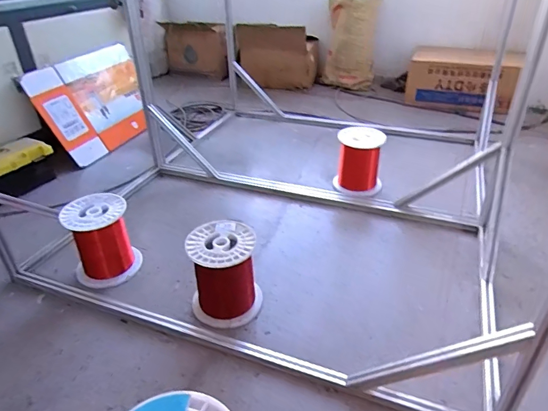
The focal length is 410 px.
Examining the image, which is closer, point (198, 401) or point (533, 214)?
point (198, 401)

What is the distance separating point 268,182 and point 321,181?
246 millimetres

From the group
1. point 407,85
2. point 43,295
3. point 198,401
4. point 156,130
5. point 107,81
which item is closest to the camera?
point 198,401

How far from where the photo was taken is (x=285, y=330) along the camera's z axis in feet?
3.873

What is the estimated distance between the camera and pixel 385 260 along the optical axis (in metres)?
1.420

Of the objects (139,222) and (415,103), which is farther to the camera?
(415,103)

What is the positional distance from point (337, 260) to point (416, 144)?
4.310 ft

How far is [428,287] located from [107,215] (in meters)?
1.008

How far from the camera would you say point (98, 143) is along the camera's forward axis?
211.6 centimetres

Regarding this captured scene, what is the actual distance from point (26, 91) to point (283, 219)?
4.115 ft

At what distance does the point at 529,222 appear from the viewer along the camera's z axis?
1560mm

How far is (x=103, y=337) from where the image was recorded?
109.7cm

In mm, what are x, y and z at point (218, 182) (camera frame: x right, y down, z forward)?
(-244, -99, 1798)

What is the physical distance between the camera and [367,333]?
45.87 inches

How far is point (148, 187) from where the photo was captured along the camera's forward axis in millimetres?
1836

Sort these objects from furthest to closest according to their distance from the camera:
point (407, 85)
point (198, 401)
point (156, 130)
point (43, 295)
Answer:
point (407, 85) > point (156, 130) > point (43, 295) > point (198, 401)

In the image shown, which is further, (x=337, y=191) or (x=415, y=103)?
(x=415, y=103)

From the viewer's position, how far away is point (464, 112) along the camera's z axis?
8.154ft

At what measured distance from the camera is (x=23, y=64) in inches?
72.50

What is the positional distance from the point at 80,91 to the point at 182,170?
670 mm

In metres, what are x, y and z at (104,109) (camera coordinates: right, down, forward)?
(-0.889, -0.504, 2.146)

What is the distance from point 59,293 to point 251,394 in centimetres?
69.9

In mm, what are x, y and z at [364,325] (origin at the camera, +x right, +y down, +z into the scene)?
(261, 345, 1184)
